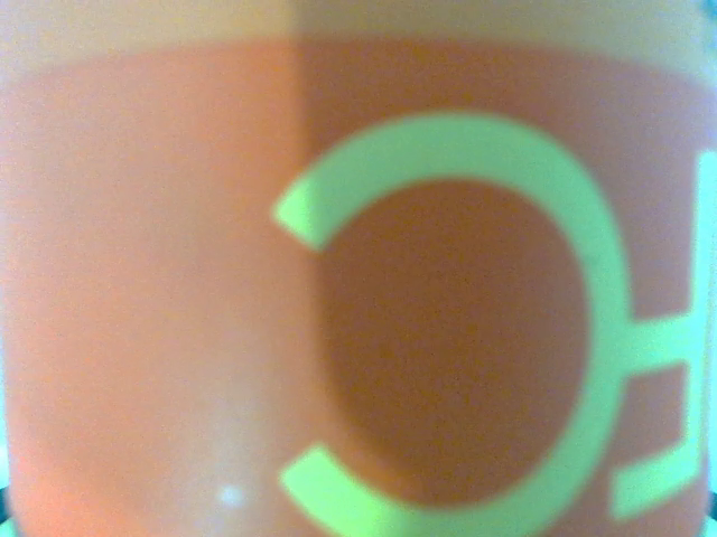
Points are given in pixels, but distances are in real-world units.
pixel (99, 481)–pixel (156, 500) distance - 0.8 centimetres
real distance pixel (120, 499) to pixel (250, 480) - 1.7 centimetres
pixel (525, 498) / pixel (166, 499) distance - 4.7 centimetres
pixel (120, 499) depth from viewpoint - 5.6 centimetres
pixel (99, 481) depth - 5.6 centimetres
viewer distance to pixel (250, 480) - 5.5 centimetres
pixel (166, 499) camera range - 5.5 centimetres
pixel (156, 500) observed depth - 5.6 centimetres
